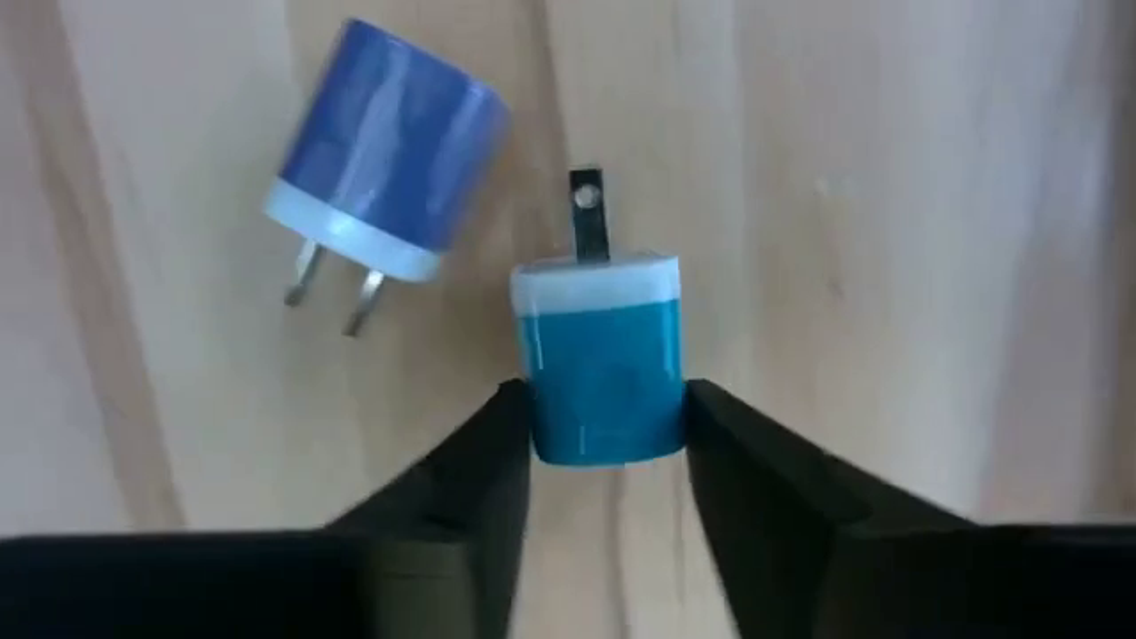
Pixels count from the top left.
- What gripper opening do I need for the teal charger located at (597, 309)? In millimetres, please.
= 27
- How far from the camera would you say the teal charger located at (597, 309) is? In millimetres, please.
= 98
